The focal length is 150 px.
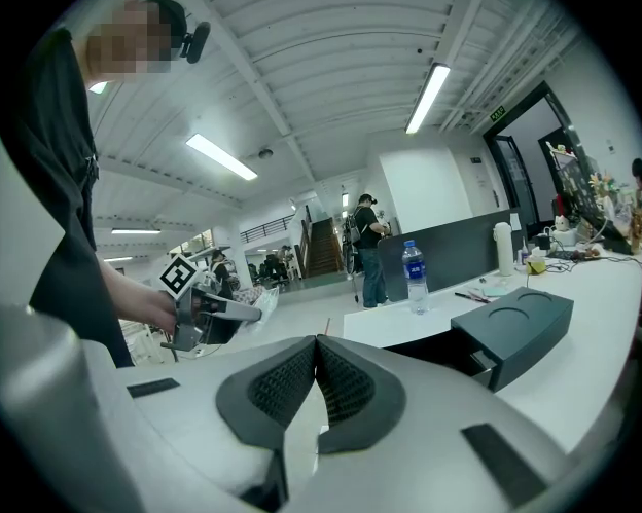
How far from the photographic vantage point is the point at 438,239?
0.493 meters

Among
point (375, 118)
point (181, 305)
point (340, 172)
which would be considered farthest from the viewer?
point (340, 172)

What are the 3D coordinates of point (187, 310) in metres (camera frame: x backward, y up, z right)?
(-0.186, -0.084, -0.203)

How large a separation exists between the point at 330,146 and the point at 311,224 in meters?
1.776

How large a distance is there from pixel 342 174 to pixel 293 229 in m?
1.743

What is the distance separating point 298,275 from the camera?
368.4 cm

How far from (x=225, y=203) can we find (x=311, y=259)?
2.414 meters

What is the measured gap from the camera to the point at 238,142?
1.720 metres

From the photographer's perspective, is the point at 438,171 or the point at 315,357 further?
the point at 438,171

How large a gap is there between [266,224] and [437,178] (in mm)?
3657

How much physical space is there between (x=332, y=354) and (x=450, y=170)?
134.39 inches

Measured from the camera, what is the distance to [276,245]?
366.6 centimetres

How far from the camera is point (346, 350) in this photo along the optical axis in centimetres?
8.7

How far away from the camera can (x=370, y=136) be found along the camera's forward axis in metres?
2.232

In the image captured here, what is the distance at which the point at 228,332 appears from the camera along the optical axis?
0.261m

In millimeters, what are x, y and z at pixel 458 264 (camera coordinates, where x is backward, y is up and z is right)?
(-491, -32, 533)

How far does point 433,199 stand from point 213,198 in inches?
163.18

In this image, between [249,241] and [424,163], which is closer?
[424,163]

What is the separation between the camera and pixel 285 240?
3634 millimetres

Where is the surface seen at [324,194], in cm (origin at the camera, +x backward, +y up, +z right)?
(-348.6, 144.1, 8.7)

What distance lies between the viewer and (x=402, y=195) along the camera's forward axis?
2.259m

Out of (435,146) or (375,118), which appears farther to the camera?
(435,146)

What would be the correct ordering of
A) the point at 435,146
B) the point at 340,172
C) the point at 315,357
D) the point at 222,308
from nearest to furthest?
the point at 315,357
the point at 222,308
the point at 435,146
the point at 340,172
